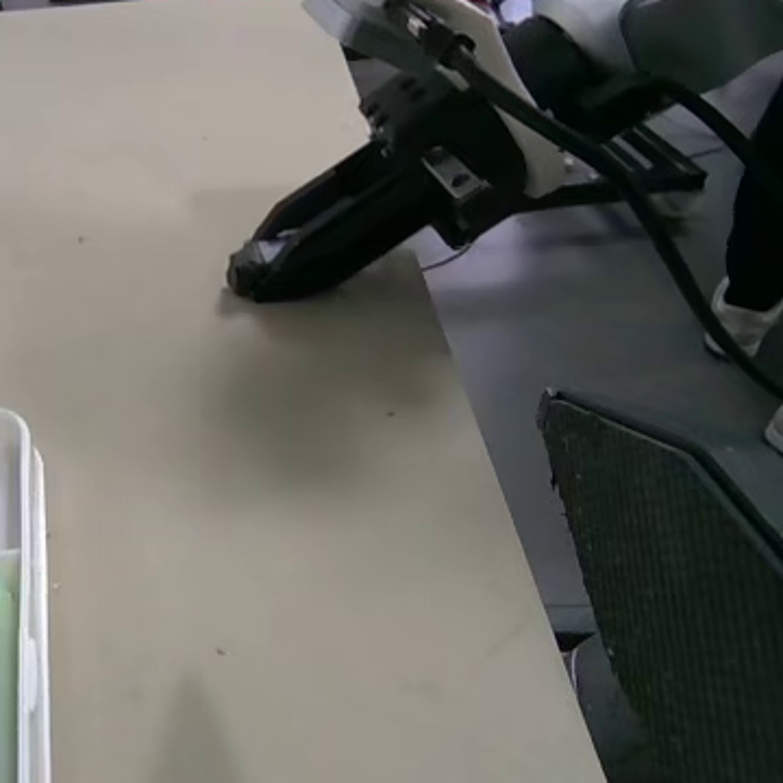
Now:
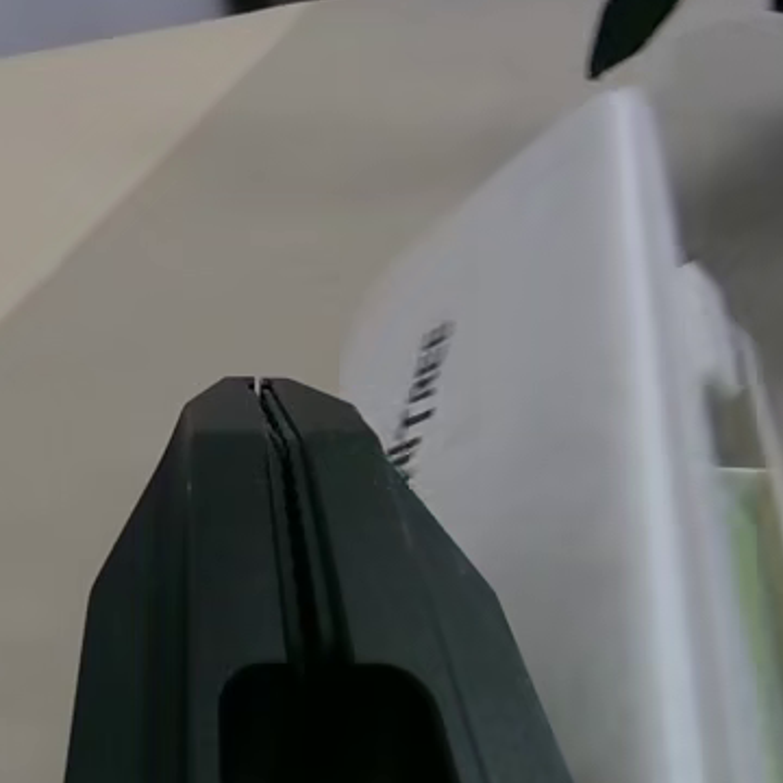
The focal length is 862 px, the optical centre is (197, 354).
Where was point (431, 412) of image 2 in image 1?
out of view
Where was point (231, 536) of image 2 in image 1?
on the gripper
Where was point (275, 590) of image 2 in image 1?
on the gripper
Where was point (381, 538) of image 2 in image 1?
on the gripper
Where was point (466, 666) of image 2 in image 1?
on the gripper
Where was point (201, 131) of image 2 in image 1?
out of view
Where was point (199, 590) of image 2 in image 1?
on the gripper
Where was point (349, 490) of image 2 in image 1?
on the gripper
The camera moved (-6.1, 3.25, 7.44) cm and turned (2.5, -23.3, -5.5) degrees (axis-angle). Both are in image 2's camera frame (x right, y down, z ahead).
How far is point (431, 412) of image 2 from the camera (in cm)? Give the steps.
In image 1: out of view, so can't triangulate
Depth ≈ 14.6 cm
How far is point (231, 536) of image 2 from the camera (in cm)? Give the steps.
In image 1: it moves with the camera, so can't triangulate
Depth ≈ 6.5 cm
